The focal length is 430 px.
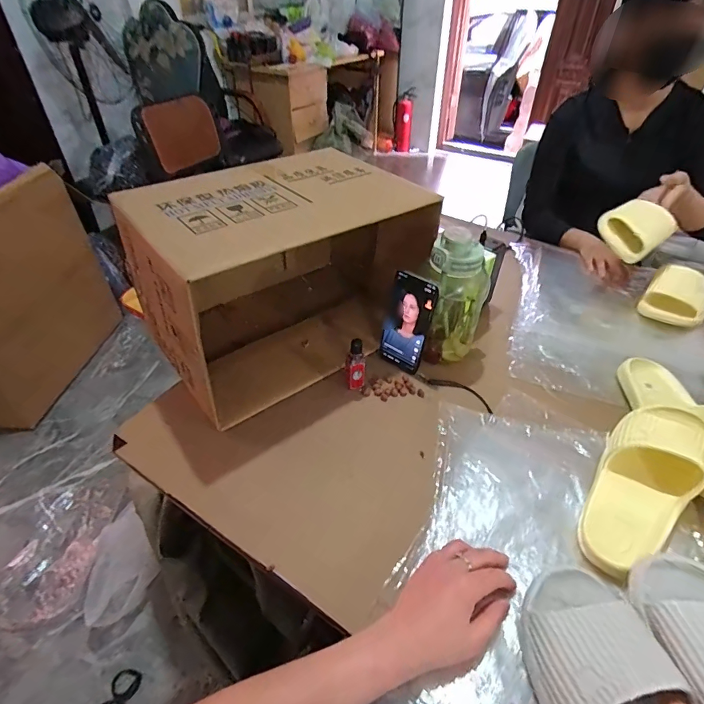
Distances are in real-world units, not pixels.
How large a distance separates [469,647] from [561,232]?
100.8cm

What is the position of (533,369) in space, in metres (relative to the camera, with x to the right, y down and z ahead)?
(0.302, 0.029, 0.711)

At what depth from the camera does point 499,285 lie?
2.962 ft

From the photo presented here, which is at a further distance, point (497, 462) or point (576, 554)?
point (497, 462)

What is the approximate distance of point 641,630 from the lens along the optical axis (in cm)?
39.0

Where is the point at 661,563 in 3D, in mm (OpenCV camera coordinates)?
(313, 213, 432)

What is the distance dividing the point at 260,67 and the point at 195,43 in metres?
0.92

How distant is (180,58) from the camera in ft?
5.42

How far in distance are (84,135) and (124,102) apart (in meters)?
0.42

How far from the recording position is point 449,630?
1.280 ft

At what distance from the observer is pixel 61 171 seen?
156.2 centimetres

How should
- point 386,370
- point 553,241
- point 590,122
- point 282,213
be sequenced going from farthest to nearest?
point 553,241 > point 590,122 > point 386,370 > point 282,213

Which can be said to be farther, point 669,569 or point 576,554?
point 576,554

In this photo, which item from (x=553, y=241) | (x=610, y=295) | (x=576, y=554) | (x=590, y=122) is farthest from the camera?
(x=553, y=241)

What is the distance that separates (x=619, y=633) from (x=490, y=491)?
0.600 feet

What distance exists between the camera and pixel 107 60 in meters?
1.71

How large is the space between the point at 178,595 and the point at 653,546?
820 millimetres

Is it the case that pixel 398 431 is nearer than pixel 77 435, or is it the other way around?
pixel 398 431

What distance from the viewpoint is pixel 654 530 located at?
47.4 centimetres

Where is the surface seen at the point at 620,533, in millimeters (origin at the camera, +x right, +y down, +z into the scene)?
(301, 204, 479)

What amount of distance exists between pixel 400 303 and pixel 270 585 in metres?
0.60

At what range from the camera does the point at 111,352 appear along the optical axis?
1727 millimetres

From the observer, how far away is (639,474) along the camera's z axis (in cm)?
51.2
